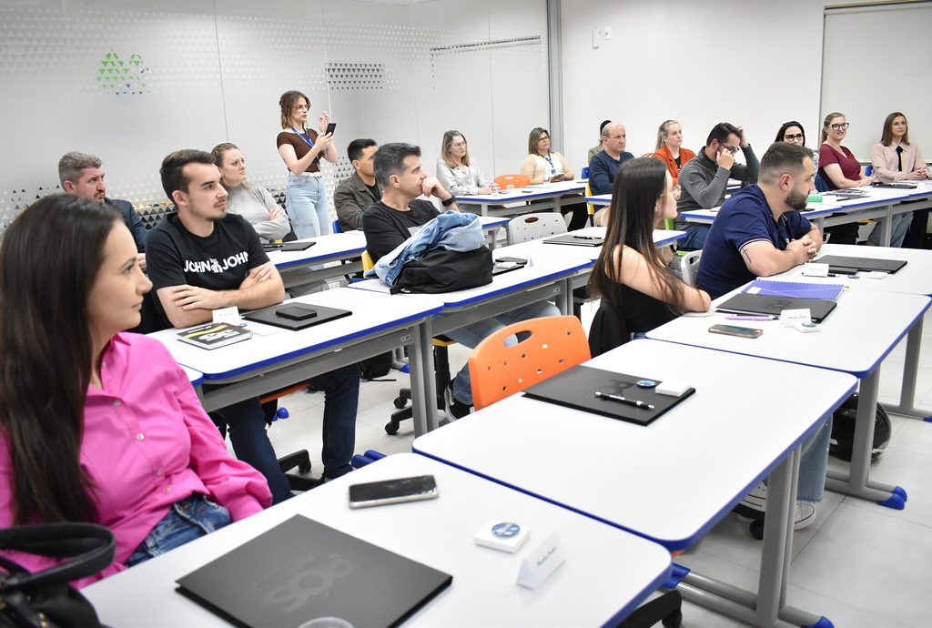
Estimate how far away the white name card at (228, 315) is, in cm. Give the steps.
Opposite edges: (212, 315), (240, 316)
Actual size: about 9.9 cm
Size in the image = sqrt((240 - 212)^2 + (316 - 315)^2) = 28 px
Focal length: about 670 px
Distance from the camera = focal length * actual size / size in the image = 670 * 9.9 / 28 = 236.9 cm
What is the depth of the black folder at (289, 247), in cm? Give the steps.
Opposite edges: (263, 246), (314, 244)
Actual size: about 29.9 cm
Size in the image = sqrt((314 - 263)^2 + (246 - 244)^2) = 51 px
Distance from the camera = focal length * actual size / size in the image = 670 * 29.9 / 51 = 392.8 cm
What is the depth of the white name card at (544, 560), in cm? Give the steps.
Opposite edges: (517, 583), (560, 540)
Actual size: about 8.5 cm
Size in the image = sqrt((560 - 517)^2 + (583 - 540)^2) = 61 px
Distance from the camera = focal length * actual size / size in the image = 670 * 8.5 / 61 = 93.4 cm
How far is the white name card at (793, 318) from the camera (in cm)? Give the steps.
Opposite edges: (779, 319), (810, 315)
Actual size: about 10.1 cm
Size in the image = sqrt((810 - 779)^2 + (319 - 315)^2) = 31 px
Distance from the camera = focal length * actual size / size in the image = 670 * 10.1 / 31 = 218.3 cm
